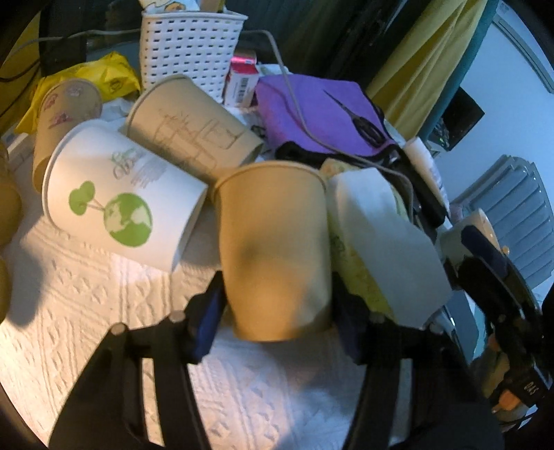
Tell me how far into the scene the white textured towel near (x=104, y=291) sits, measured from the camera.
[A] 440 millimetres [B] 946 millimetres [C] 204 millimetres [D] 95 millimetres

[D]

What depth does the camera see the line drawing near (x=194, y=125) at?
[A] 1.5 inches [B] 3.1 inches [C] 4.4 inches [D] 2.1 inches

[C]

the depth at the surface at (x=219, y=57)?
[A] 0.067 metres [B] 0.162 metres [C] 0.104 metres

[B]

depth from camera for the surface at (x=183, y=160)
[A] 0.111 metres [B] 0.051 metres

[A]

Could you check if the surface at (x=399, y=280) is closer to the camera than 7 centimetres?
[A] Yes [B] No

[B]

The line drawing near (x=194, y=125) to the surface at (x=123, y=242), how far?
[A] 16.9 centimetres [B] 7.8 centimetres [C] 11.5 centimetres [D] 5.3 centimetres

[B]

